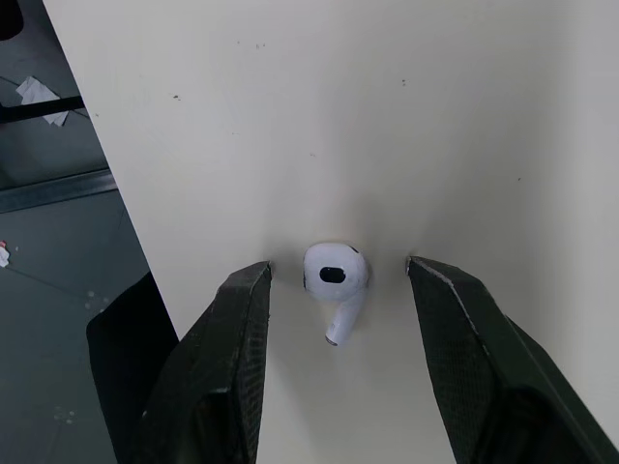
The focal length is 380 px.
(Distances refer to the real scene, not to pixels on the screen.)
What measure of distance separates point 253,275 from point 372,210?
3.5 cm

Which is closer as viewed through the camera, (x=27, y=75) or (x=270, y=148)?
(x=270, y=148)

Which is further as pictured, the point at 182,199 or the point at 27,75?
the point at 27,75

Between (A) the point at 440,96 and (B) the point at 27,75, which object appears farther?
(B) the point at 27,75

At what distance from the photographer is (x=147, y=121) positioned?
9.7cm

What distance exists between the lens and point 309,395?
0.118 metres

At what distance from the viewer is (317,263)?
10.1 centimetres

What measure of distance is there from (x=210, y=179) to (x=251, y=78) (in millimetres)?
28

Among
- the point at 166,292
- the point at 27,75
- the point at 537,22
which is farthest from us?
the point at 27,75

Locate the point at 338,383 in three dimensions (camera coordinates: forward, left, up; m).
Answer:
(0.115, -0.008, -0.046)

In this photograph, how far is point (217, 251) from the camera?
0.108 metres

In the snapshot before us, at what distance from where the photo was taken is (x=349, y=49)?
8.7 cm

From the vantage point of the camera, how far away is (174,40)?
9.0 cm

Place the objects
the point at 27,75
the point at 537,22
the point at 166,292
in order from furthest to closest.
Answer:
1. the point at 27,75
2. the point at 166,292
3. the point at 537,22

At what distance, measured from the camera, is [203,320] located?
0.071m

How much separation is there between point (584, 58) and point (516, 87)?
15 mm

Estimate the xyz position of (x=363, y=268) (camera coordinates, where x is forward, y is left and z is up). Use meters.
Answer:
(0.101, -0.014, -0.010)

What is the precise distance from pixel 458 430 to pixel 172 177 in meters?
0.090

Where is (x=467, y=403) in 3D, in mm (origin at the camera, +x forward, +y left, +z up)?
(68, -29, -31)

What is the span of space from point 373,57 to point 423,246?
1.93 inches

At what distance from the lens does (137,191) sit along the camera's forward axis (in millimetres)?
104

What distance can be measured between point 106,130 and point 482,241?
0.104m

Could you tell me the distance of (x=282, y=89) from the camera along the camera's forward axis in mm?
92
